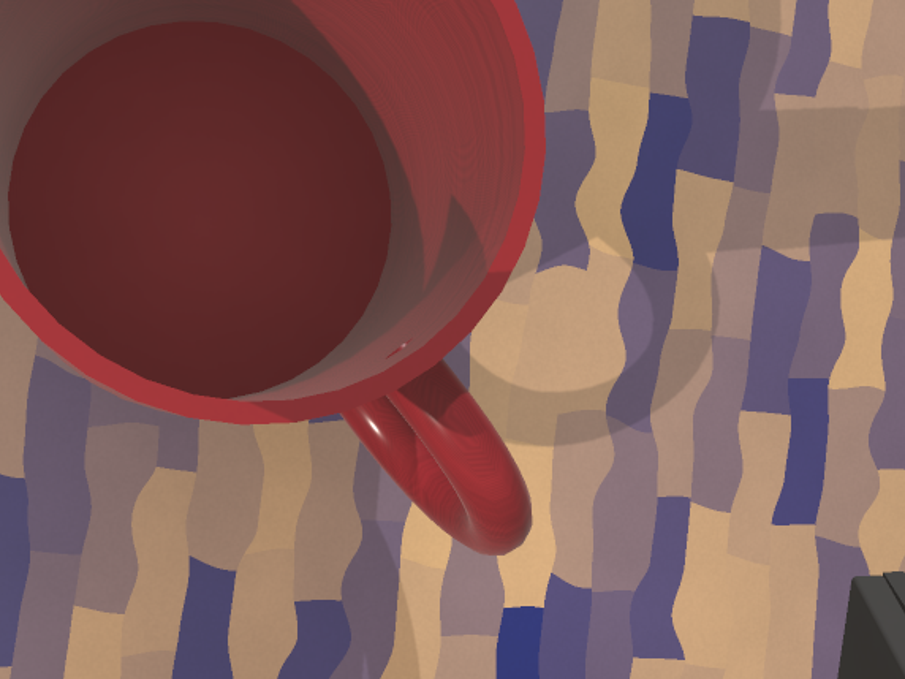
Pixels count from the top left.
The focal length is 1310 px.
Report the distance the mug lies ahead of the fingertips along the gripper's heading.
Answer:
15.9 centimeters
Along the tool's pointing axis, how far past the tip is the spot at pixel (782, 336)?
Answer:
17.6 centimeters
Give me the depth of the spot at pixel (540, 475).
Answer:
27.0 centimeters
